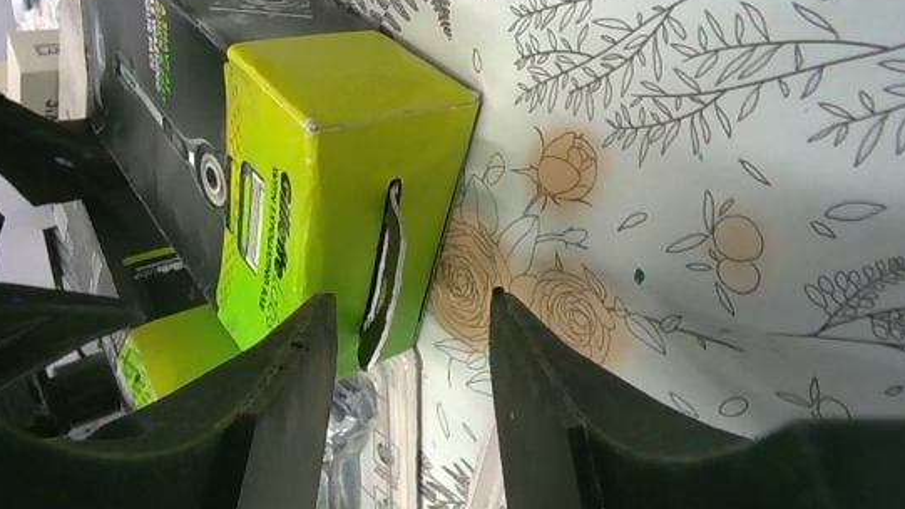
A vertical line starts at the photo's centre and slides sideways. To cross the box seen at (286, 141) before reaching a side edge, which way should it slide, left or right?
Answer: Left
If the camera rolled a full turn around its lens axis, which side of the image would the box seen at (286, 141) be on, right or left?
Answer: Left
